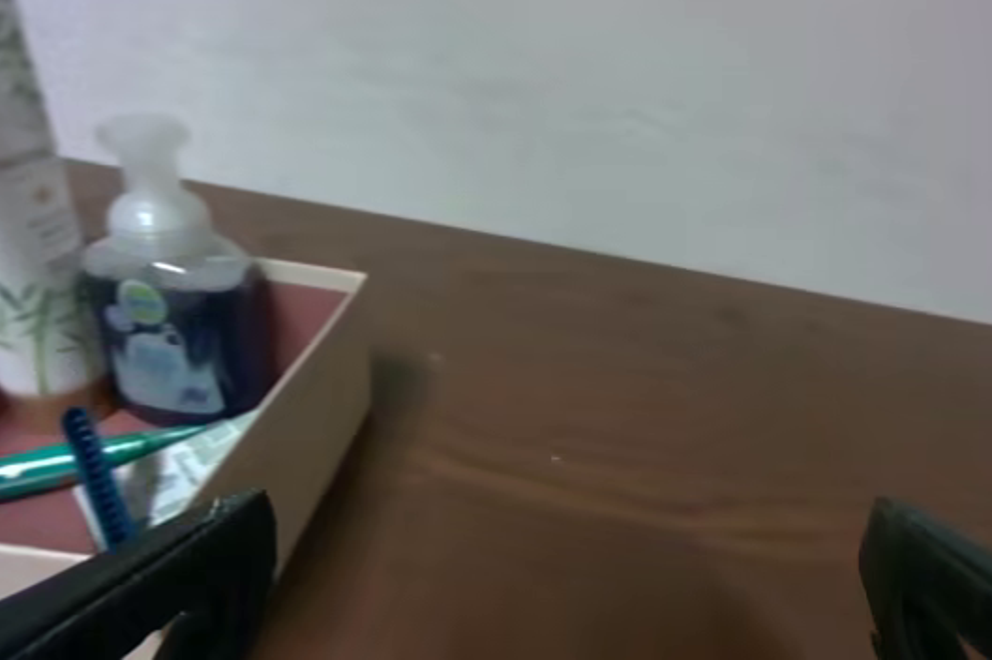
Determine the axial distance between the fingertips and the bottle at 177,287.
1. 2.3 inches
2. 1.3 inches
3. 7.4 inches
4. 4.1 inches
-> 3
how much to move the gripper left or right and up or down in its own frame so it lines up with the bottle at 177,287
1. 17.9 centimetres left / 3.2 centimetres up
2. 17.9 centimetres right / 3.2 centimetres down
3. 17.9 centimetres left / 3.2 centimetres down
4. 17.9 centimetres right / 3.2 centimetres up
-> 3
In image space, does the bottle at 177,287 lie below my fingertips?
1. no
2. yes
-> 1
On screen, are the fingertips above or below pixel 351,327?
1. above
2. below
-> 2
